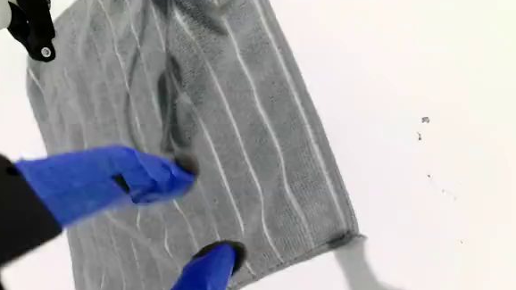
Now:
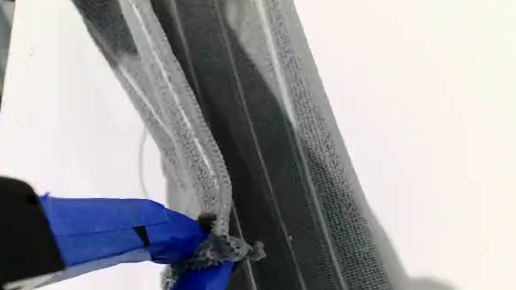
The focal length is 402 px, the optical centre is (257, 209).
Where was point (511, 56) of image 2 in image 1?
[316, 87]
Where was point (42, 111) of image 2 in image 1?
out of view
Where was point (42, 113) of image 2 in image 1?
out of view
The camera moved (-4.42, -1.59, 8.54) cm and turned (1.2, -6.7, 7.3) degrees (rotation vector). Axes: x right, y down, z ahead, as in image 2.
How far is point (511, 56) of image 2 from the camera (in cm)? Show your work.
Match in image 1: (316, 87)
Lens distortion: small
Corrected for the turn = (316, 87) rotated by (-1.2, 6.7, -7.3) degrees = (349, 84)
Parallax in x = 349 - 511 = -162 px
Pixels from centre = 349 - 257 = 92 px
Depth = (focal length × move right - pixels from centre × move ahead) / parallax = (402 × (-4.42) - 92 × 8.54) / (-162) = (-1776.84 - 785.68) / (-162) = -2562.52 / (-162) = 15.8 cm
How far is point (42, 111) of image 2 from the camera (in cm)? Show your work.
Match in image 1: out of view, so can't triangulate
Estimated depth ≈ 48.0 cm
